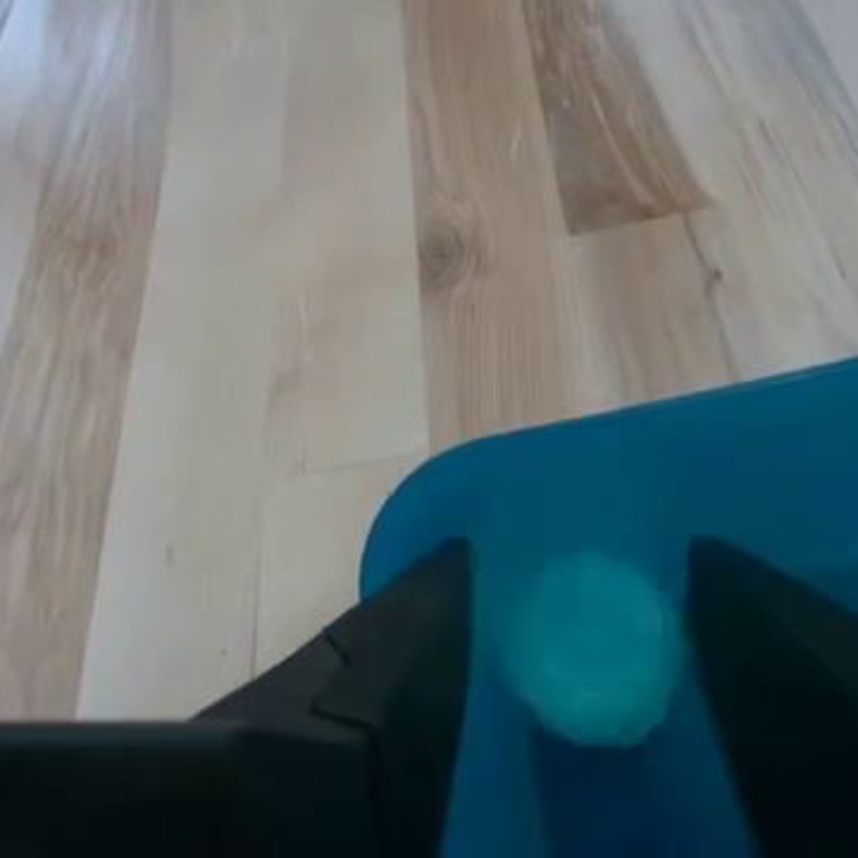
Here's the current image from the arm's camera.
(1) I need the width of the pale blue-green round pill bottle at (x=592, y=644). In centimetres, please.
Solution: Around 2.2 centimetres, I'd say.
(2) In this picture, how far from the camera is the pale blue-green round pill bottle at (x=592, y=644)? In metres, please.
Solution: 0.098 metres.
